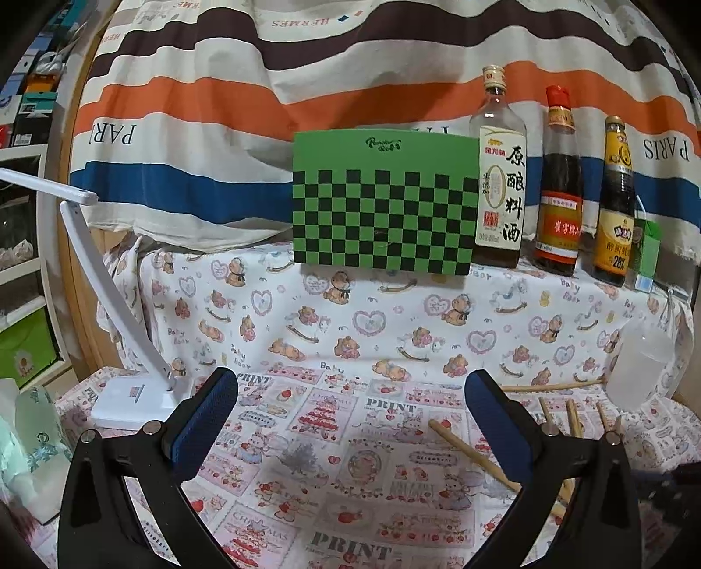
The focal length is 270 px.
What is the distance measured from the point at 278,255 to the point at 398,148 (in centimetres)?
17.5

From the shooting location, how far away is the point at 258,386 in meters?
0.298

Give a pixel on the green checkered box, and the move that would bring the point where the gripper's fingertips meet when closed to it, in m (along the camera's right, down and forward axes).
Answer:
(385,201), offset (0.033, -0.116, 0.100)

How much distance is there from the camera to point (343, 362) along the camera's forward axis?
0.318m

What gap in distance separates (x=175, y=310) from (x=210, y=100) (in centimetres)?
30.4

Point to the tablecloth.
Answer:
(333, 460)

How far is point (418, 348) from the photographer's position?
296 mm

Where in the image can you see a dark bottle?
[615,206]

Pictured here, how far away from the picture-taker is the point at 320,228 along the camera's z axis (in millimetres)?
251

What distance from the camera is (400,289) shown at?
10.91 inches

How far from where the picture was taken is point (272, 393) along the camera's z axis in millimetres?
281

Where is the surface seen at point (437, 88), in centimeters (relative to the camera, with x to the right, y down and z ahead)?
(12.2, -28.4, 28.0)

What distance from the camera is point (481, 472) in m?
0.174

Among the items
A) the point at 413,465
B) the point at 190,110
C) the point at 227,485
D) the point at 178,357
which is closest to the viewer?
the point at 227,485

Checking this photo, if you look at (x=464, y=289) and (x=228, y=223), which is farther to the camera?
(x=228, y=223)

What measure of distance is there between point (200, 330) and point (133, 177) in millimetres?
266

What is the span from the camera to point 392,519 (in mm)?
141

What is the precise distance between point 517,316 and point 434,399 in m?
0.134

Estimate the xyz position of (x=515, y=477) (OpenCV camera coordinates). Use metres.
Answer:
(0.051, 0.057, 0.056)

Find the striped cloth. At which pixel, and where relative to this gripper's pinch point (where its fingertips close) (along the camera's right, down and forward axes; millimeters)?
(184, 101), offset (-226, -298, 117)

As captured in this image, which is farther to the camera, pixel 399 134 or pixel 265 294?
pixel 265 294
